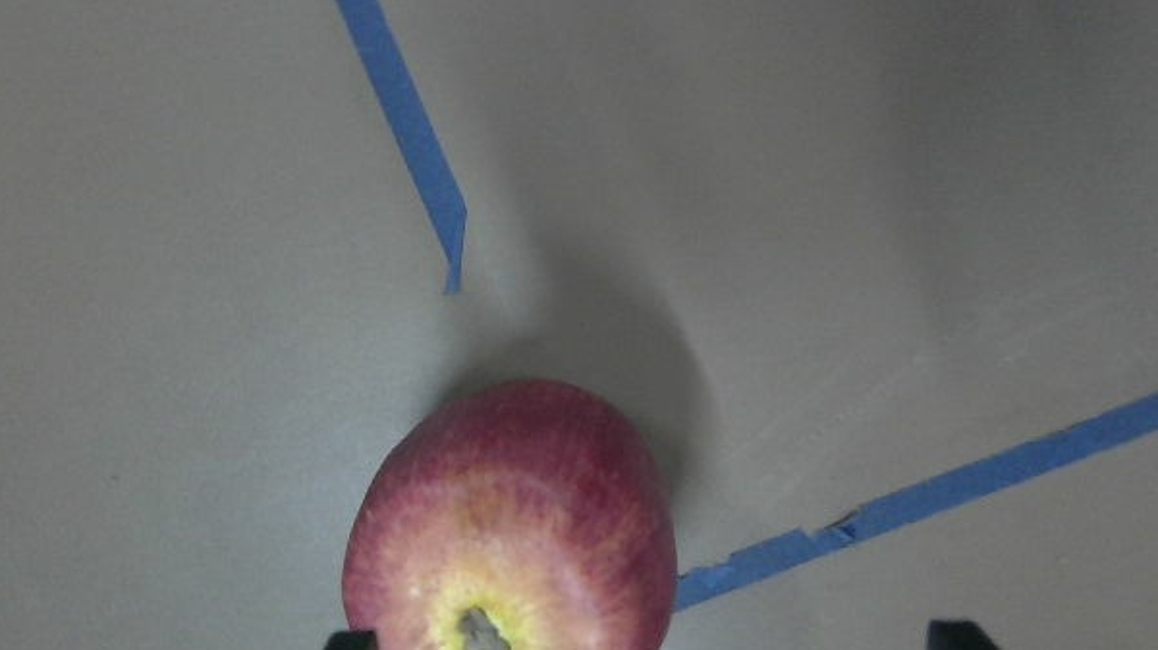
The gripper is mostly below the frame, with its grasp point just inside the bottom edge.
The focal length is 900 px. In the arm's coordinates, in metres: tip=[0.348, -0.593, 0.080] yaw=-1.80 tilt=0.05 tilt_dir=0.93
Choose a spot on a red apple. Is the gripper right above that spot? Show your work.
Red apple: at (510, 573)
Spot straight below the gripper: (644, 600)
Offset right in the image ≈ -0.025 m
Offset up in the image ≈ 0.007 m
Image right, in the arm's axes = (cos(yaw), sin(yaw)) = (cos(-1.80), sin(-1.80)) = (-0.227, -0.974)
Image up, in the arm's axes = (-sin(yaw), cos(yaw)) = (0.974, -0.227)
Move = offset right * image right + offset up * image up = -0.025 * (-0.227, -0.974) + 0.007 * (0.974, -0.227) = (0.012, 0.023) m
Goal = tip + move = (0.348, -0.593) + (0.012, 0.023) = (0.360, -0.570) m
Distance to move = sqrt(0.012^2 + 0.023^2) = 0.026 m
Lined up (within 0.02 m)? 0.026 >= 0.02, so no
